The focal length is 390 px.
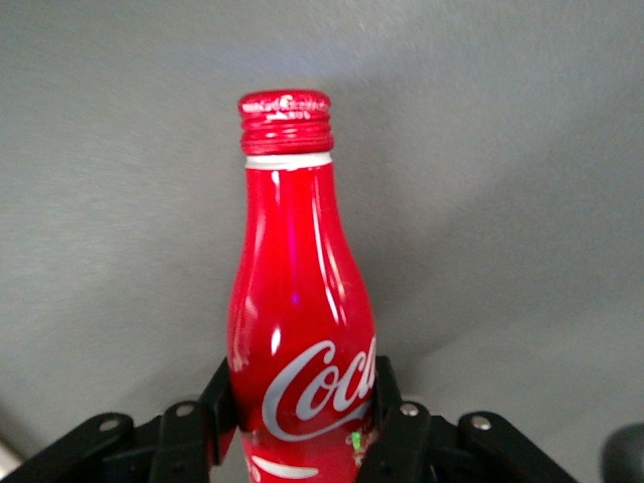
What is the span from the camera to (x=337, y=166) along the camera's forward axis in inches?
6.00

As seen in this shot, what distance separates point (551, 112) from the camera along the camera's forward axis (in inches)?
5.89

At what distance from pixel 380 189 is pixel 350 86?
4.1 centimetres

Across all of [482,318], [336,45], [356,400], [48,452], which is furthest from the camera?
[482,318]

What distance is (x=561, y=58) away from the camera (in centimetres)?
14.5

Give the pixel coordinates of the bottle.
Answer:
(300, 333)

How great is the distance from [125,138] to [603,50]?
185mm

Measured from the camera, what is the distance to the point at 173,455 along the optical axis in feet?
0.27

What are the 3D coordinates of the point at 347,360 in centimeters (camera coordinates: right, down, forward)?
(0.6, 3.5, 11.6)

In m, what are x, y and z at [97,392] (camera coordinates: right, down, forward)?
(-0.106, 0.069, 0.177)

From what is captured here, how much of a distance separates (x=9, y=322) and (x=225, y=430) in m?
0.12

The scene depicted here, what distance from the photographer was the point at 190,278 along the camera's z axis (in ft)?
0.54

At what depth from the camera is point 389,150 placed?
0.15 metres

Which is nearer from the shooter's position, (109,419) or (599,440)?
(109,419)

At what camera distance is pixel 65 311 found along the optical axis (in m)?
0.17

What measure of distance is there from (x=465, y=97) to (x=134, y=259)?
0.486 feet

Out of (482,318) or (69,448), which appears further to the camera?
(482,318)

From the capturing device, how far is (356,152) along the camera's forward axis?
0.15m
